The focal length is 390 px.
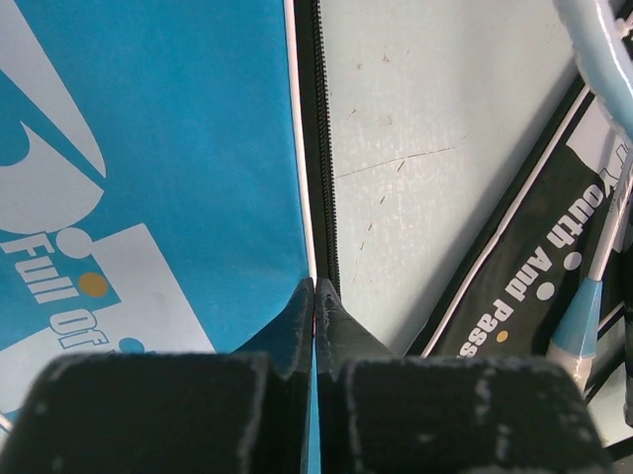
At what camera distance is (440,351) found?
8.92 inches

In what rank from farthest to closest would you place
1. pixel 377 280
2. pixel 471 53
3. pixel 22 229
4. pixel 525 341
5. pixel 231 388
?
pixel 525 341, pixel 377 280, pixel 471 53, pixel 22 229, pixel 231 388

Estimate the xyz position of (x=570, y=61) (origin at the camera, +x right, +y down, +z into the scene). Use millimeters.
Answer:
(129, -92, 197)

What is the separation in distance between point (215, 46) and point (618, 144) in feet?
0.713

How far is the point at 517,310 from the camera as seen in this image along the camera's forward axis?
239 mm

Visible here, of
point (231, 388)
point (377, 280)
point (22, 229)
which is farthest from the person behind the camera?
point (377, 280)

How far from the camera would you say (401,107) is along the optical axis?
184 mm

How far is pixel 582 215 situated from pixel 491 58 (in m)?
0.109

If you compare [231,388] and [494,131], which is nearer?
[231,388]

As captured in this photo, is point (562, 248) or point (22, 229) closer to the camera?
point (22, 229)

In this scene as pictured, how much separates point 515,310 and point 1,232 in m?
0.264

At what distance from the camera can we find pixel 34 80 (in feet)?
0.423

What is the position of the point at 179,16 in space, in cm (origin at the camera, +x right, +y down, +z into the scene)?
(-4.8, -7.6, 13.0)

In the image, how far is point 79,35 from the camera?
0.126 meters

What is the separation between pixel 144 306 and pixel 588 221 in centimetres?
24.6

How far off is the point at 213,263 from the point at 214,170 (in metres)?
0.039

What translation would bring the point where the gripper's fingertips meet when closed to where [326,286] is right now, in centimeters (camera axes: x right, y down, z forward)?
(0.4, -0.2, -1.9)

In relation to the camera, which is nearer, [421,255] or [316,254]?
[316,254]

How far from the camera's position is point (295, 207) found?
16.2 cm

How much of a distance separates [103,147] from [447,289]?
185 mm

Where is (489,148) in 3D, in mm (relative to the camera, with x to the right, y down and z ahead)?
(90, -49, 204)

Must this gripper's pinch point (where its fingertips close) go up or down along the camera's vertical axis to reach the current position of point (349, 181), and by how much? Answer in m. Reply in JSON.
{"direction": "up", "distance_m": 0.047}

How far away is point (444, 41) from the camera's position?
6.99 inches

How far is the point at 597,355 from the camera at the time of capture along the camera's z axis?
11.68 inches

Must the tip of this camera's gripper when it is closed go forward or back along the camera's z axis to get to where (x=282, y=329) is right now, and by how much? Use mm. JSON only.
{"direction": "back", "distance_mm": 56}

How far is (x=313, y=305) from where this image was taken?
0.378 feet

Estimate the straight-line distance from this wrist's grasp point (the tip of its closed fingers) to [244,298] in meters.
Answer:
0.039
